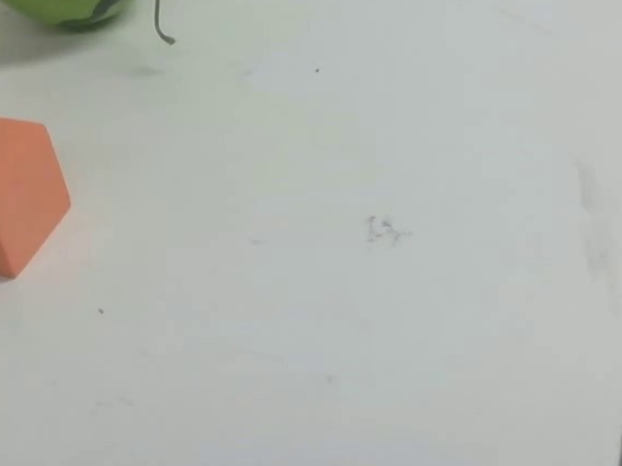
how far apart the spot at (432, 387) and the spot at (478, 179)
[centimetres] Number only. 8.5
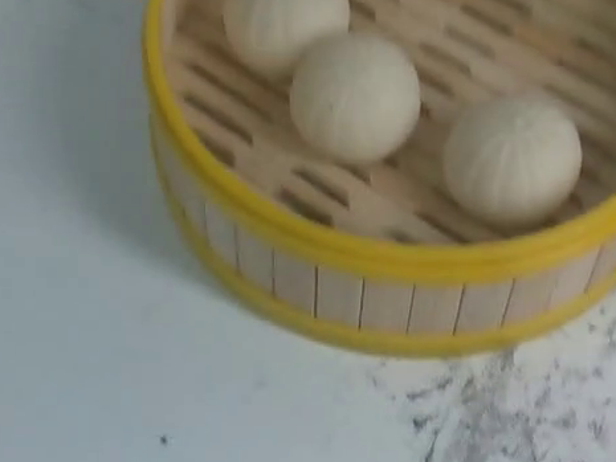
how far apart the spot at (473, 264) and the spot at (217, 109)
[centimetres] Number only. 14.0
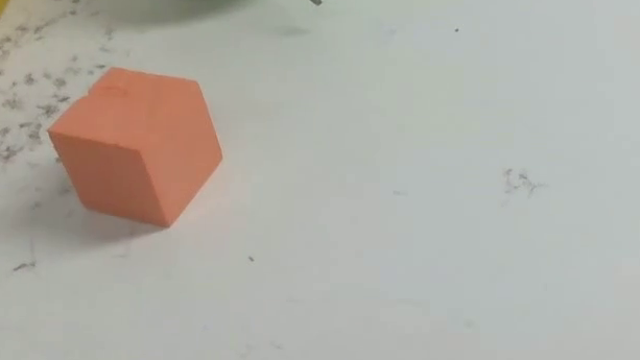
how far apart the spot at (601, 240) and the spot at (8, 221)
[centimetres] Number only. 19.9
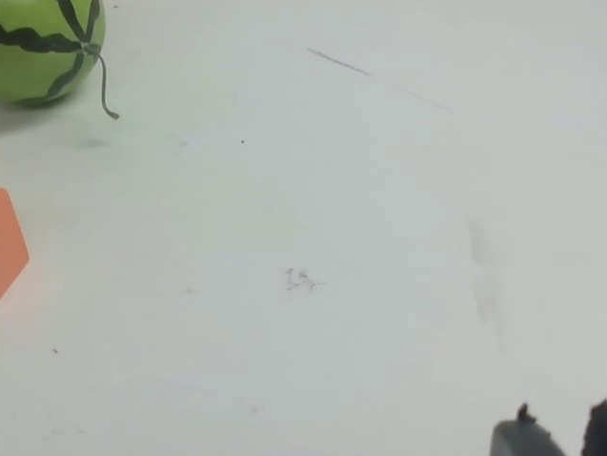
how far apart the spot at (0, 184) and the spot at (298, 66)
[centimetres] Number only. 15.3
